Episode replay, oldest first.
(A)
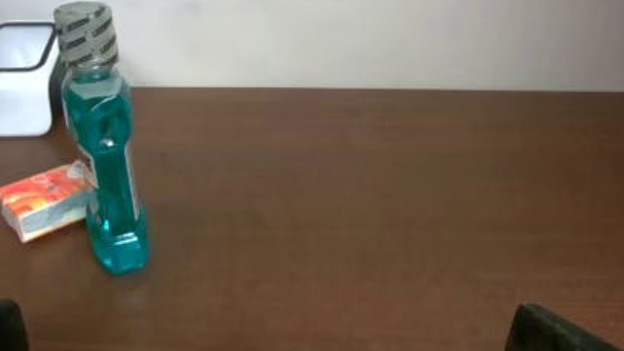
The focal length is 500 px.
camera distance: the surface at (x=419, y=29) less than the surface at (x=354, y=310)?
no

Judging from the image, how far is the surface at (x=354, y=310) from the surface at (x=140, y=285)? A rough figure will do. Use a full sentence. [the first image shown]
The estimated distance from the surface at (x=140, y=285) to the surface at (x=354, y=310) is 14 cm.

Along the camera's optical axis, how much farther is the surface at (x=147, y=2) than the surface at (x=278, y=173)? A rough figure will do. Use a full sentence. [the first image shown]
The offset in depth of the surface at (x=147, y=2) relative to the surface at (x=278, y=173) is 10 cm.

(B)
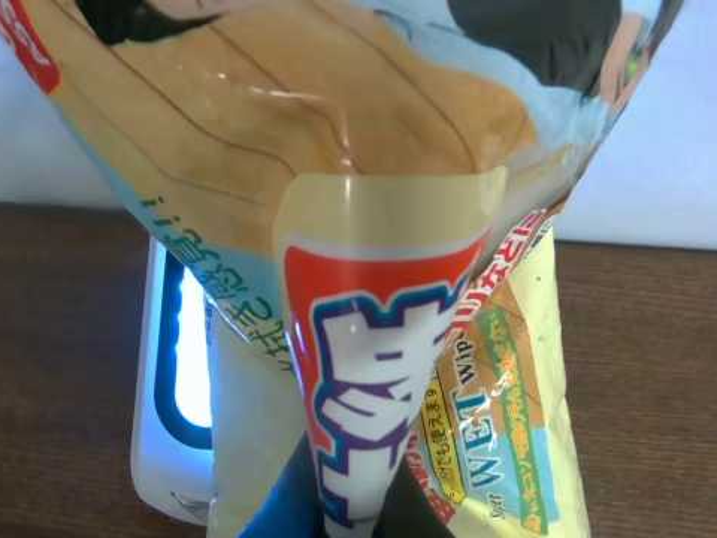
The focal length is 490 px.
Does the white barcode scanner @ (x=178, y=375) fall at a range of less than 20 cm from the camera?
yes

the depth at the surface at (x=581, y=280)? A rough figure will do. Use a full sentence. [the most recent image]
Relative to the camera, the surface at (x=581, y=280) sits at a depth of 23 cm.

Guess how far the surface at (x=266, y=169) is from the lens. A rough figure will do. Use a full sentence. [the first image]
Measured from the camera, the surface at (x=266, y=169) is 46 cm away.

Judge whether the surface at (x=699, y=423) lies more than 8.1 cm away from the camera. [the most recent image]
yes

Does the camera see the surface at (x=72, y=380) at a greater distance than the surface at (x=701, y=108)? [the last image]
yes

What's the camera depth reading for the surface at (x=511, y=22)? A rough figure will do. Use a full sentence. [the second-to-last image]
The surface at (x=511, y=22) appears at a camera distance of 60 cm.

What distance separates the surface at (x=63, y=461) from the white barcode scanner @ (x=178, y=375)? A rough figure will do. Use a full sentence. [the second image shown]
Going straight from the surface at (x=63, y=461) to the white barcode scanner @ (x=178, y=375) covers 10 cm.

